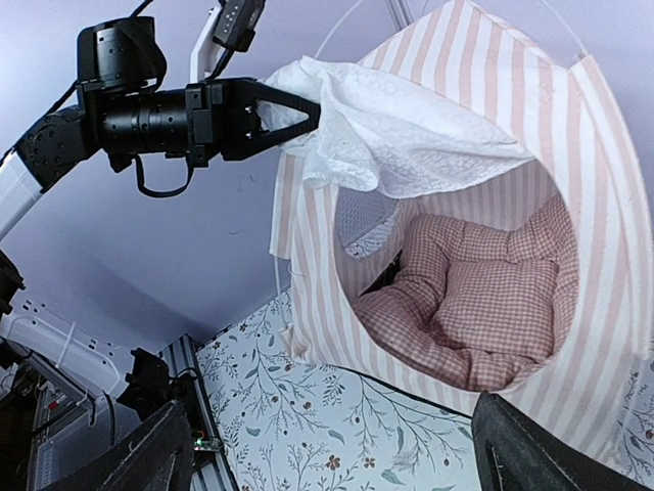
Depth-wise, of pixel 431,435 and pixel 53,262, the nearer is pixel 431,435.
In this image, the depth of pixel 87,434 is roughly twenty-one inches.
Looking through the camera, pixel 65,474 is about eighteen inches away.
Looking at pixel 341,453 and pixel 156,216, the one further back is pixel 156,216.
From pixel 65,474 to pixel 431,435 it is twenty-nine inches.
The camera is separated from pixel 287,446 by sixteen inches.
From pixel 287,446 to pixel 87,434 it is twenty inches.
